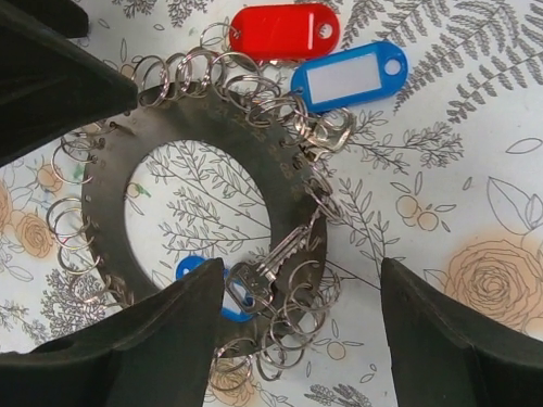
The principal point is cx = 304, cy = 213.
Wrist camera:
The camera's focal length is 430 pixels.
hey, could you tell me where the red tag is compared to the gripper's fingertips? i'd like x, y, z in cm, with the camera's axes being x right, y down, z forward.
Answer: [-0.5, -9.5, 2.8]
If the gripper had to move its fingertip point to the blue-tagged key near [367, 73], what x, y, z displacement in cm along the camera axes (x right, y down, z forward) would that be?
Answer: [2.7, -7.6, 2.3]
